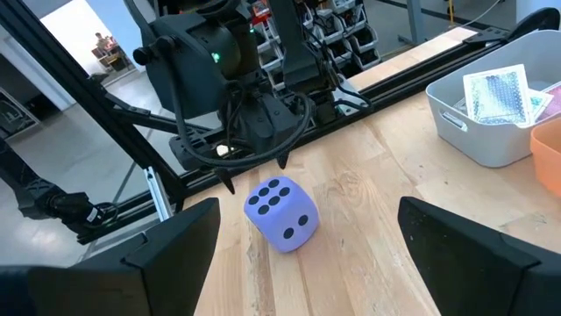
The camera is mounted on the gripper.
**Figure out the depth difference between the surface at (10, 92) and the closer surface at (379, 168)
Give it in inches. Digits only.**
156.2

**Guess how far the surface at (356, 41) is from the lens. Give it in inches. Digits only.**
80.2

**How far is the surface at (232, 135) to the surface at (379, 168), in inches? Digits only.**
9.9

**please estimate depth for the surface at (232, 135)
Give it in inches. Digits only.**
13.1

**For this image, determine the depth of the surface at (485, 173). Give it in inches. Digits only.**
14.7

